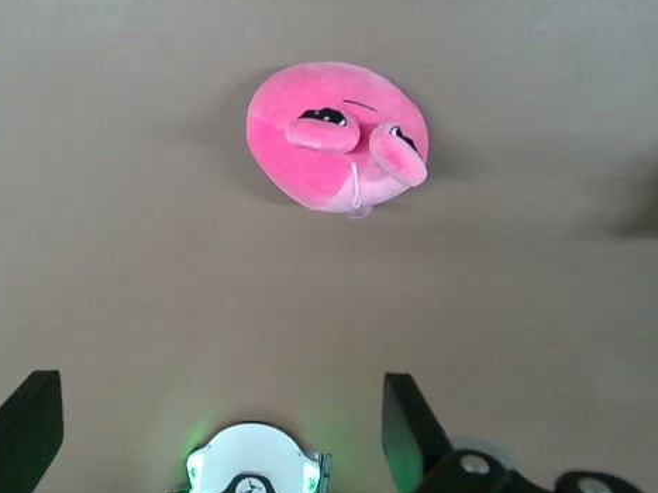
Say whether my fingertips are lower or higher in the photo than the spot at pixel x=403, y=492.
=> higher
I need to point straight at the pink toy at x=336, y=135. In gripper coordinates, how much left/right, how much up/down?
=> 7.4 cm right, 9.1 cm up
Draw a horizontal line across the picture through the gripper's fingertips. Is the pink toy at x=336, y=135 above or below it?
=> above
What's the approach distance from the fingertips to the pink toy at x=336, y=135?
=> 29.3 cm
